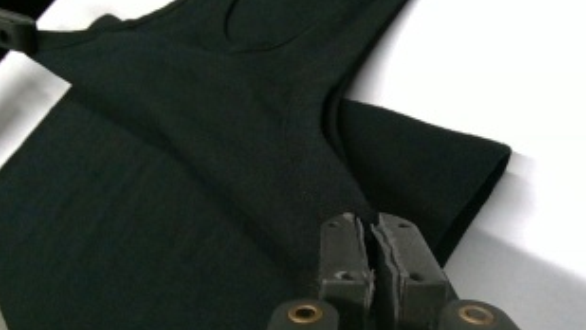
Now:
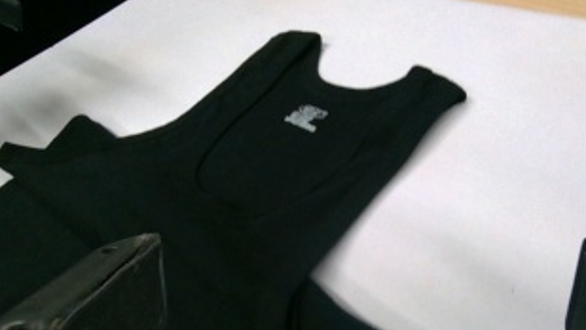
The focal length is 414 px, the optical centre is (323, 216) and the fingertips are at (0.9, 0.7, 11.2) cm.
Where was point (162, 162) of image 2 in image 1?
[186, 26]
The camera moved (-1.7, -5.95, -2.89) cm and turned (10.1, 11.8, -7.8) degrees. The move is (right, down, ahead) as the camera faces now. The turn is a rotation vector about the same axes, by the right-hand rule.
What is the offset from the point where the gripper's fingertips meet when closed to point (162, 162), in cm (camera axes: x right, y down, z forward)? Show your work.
Same point in image 1: (186, 26)
Lens distortion: small
With the camera's turn undone = (186, 26) rotated by (-10.1, -11.8, 7.8) degrees = (121, 74)
Shift in y = 74 − 162 = -88 px
Pixels from centre = 74 − 216 = -142 px
Depth = (focal length × move down − pixels from centre × move ahead) ÷ shift = (414 × (-5.95) − (-142) × (-2.89)) ÷ (-88) = (-2463.3 − 410.38) ÷ (-88) = -2873.68 ÷ (-88) = 32.7 cm
Right of the camera = (x − centre x) × depth ÷ focal length = (162 − 323) × 32.7 ÷ 414 = -12.7 cm
Down from the camera = (y − centre y) × depth ÷ focal length = (162 − 216) × 32.7 ÷ 414 = -4.3 cm
From the fingertips = (right, down, depth) − fingertips = (-12.7, -4.3, 32.7) − (0.9, 0.7, 11.2) = (-13.6, -5.0, 21.5) cm
Between the fingers? no
